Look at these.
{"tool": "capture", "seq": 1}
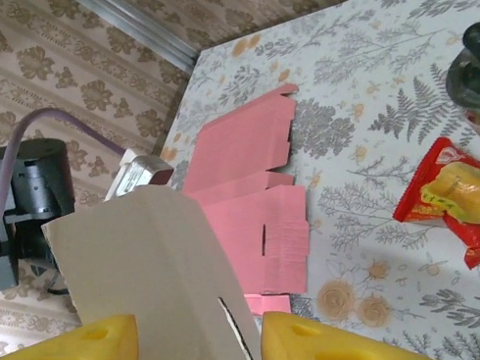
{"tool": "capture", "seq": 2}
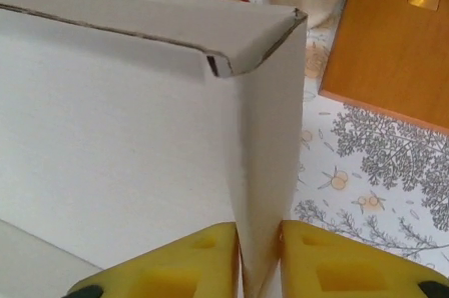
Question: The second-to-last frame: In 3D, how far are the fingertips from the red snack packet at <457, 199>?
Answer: I'd put it at 11.4 inches.

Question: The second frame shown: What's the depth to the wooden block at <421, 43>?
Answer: Estimated at 12.3 inches.

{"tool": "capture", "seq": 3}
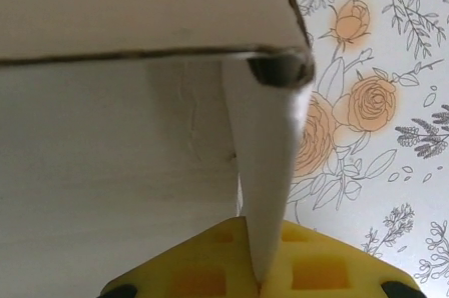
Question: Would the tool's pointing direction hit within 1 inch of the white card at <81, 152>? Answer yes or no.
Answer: no

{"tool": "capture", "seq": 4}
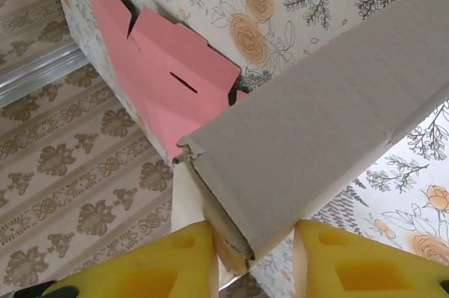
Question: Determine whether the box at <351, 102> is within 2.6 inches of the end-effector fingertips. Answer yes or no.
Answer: yes

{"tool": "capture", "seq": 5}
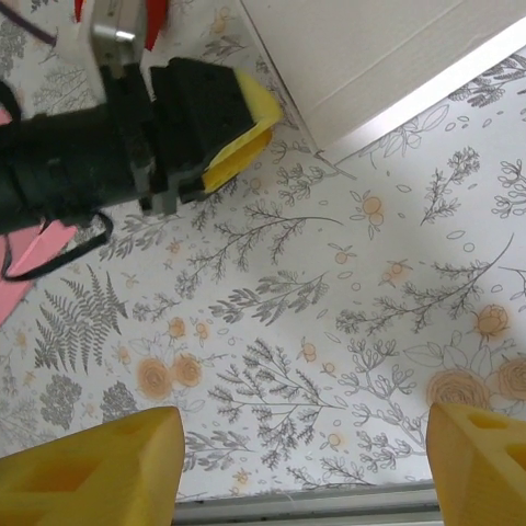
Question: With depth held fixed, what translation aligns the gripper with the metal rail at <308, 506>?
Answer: 0.3 inches right and 9.5 inches down to line up with the metal rail at <308, 506>.

